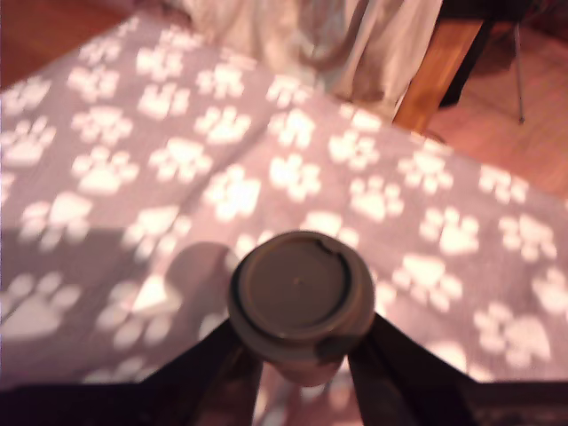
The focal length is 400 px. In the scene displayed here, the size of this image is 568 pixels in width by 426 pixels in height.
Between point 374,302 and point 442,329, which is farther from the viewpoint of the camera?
point 442,329

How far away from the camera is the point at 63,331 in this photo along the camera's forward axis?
165 mm

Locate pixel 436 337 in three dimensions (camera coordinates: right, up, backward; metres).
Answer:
(0.065, -0.053, -0.176)

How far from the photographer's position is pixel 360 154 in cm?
25.4

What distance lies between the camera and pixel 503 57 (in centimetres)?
190.0

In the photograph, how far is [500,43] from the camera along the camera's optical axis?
6.498ft

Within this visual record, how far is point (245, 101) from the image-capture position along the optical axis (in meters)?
0.273

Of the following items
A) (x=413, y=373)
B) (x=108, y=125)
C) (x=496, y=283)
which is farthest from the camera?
(x=108, y=125)

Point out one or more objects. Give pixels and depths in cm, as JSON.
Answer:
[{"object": "dark brown coffee capsule", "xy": [300, 298], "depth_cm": 8.7}]

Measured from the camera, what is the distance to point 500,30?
80.41 inches

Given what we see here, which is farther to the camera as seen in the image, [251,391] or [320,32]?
[320,32]

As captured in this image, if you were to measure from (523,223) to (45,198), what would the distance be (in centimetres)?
26.1

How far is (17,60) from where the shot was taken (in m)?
0.274

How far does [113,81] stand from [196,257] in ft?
0.496

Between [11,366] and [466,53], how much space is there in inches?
16.41

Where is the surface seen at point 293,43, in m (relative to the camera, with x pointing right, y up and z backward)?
(0.007, 0.194, -0.451)

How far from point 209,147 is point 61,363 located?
136 millimetres

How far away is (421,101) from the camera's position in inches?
15.69
